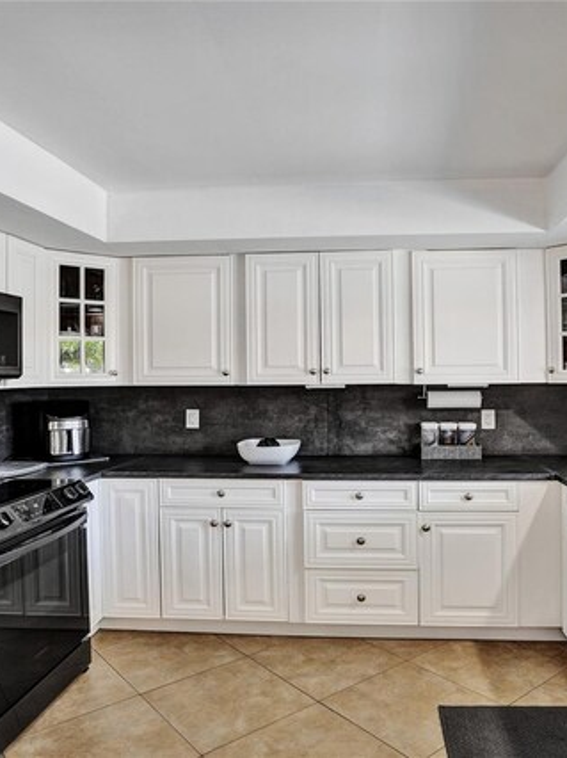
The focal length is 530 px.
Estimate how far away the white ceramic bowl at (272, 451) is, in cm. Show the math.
Edges: (236, 447), (300, 447)
Real size ≈ 36.1 cm
Size in the image = 300 − 236 = 64 px
Distance = focal length × real size / size in the image = 530 × 36.1 / 64 = 299.0 cm
